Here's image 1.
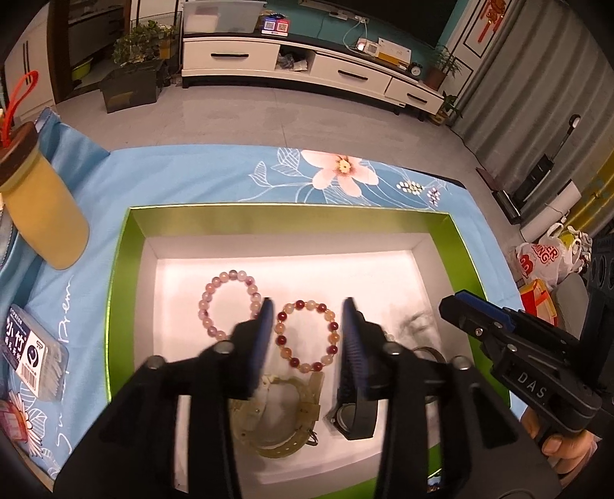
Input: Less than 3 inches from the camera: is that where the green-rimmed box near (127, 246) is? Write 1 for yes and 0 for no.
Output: 0
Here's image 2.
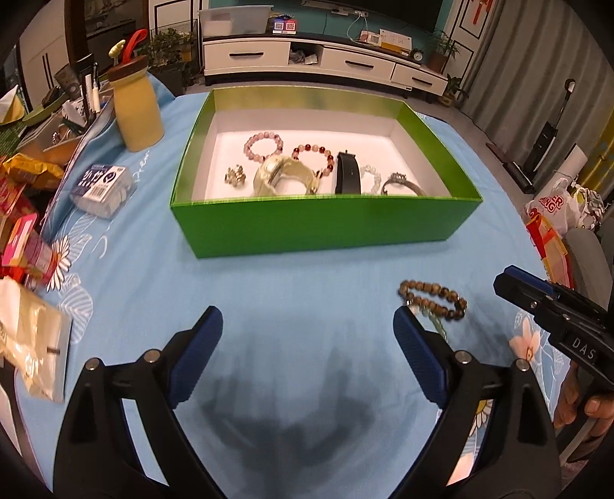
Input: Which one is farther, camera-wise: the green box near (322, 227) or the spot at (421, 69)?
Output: spot at (421, 69)
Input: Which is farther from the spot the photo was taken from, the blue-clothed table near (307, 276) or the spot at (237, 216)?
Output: blue-clothed table near (307, 276)
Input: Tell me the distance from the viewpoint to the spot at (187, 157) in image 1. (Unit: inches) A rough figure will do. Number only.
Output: 10
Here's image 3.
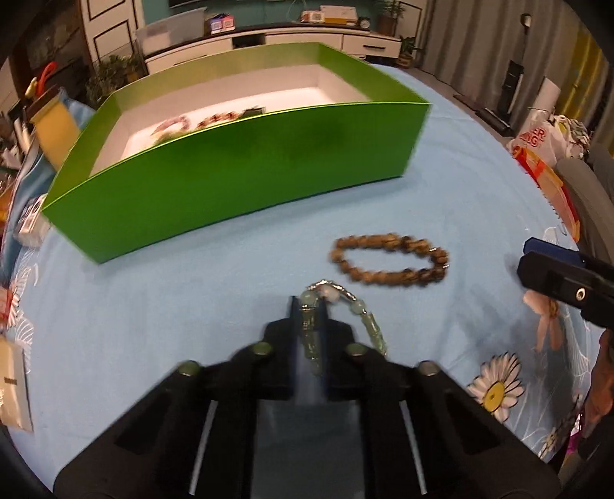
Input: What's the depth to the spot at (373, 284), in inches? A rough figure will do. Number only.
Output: 5
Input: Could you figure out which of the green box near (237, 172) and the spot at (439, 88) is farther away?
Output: spot at (439, 88)
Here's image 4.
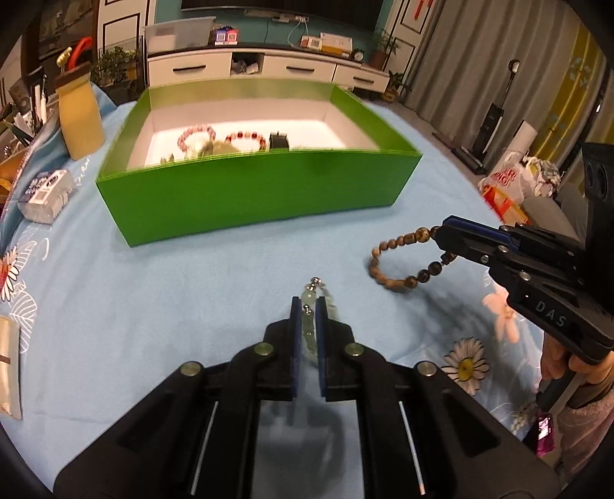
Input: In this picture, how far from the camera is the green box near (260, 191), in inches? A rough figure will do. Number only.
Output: 7
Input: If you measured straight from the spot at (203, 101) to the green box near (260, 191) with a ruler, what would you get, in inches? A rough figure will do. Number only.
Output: 8
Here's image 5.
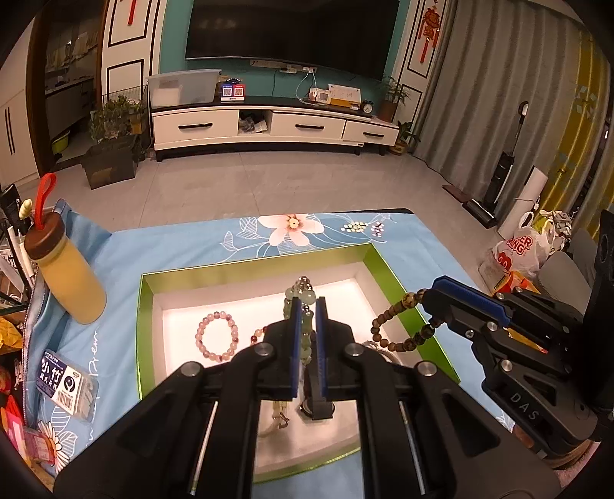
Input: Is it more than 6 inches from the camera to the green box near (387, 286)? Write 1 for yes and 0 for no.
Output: 1
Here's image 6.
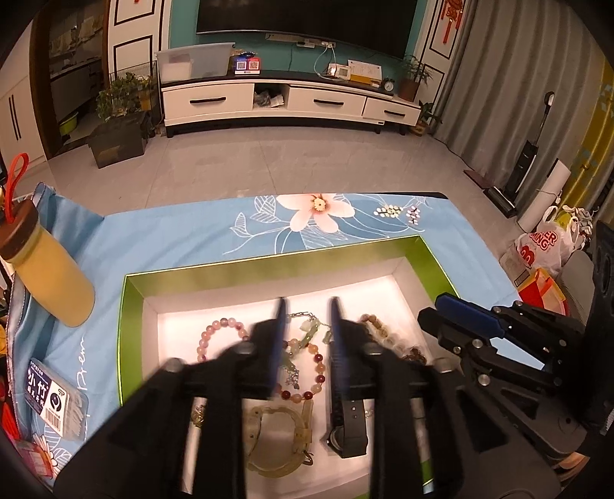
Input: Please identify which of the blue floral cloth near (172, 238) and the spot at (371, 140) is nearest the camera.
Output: blue floral cloth near (172, 238)
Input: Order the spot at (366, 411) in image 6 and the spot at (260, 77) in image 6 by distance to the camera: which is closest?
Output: spot at (366, 411) in image 6
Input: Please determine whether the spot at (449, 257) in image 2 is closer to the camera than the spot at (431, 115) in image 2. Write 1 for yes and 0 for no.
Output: 1
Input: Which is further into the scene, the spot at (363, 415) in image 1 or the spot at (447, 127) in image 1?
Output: spot at (447, 127) in image 1
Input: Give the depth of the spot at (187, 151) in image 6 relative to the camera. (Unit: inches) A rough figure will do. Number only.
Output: 47
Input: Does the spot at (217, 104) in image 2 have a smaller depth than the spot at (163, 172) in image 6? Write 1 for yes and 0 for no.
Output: 1
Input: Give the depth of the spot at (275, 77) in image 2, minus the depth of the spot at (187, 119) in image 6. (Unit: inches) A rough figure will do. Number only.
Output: 8
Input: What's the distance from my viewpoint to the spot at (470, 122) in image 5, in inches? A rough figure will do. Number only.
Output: 65
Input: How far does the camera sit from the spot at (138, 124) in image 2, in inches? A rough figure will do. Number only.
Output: 9
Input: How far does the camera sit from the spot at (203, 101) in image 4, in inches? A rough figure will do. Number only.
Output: 10
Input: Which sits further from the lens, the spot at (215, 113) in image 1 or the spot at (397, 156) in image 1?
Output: spot at (397, 156) in image 1
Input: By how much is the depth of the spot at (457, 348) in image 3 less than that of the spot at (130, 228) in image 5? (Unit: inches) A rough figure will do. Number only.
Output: 31
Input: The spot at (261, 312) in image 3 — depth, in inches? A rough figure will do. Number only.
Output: 5
